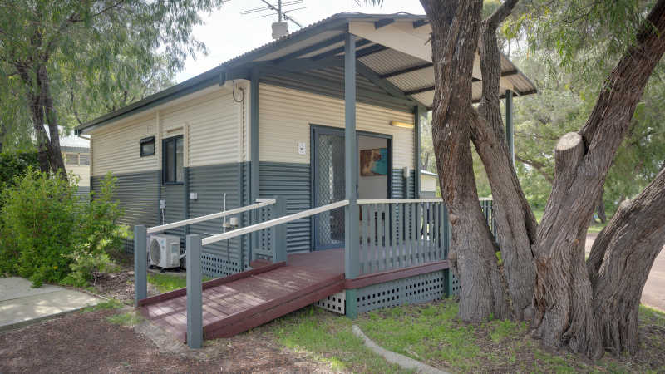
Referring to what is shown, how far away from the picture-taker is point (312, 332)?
4.18 m

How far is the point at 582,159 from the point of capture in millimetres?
3537

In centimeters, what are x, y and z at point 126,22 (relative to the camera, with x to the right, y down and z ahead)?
(-452, -363, 910)

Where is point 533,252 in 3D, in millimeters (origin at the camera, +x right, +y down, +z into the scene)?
(2123, 690, 4379)

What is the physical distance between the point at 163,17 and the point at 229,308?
318 inches

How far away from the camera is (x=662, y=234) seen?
11.7 feet

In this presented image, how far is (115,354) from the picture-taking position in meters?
3.57

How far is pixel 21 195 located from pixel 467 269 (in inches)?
255

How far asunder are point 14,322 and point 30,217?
8.04 ft

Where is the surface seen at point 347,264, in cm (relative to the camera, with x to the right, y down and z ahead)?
(16, 88, 469)

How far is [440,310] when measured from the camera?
5031mm

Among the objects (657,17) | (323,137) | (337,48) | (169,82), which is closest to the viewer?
(657,17)

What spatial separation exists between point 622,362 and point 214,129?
5.99 meters

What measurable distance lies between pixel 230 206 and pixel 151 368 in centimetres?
337

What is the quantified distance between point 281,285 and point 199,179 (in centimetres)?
328

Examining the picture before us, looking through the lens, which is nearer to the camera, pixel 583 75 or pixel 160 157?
pixel 583 75

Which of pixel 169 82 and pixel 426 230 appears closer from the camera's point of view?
pixel 426 230

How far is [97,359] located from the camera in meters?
3.48

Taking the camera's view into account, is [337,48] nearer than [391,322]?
No

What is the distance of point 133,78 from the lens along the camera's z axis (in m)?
11.4

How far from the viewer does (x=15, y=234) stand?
6605 millimetres

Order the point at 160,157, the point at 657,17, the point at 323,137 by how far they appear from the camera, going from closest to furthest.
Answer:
1. the point at 657,17
2. the point at 323,137
3. the point at 160,157

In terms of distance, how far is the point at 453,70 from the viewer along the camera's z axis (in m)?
3.87
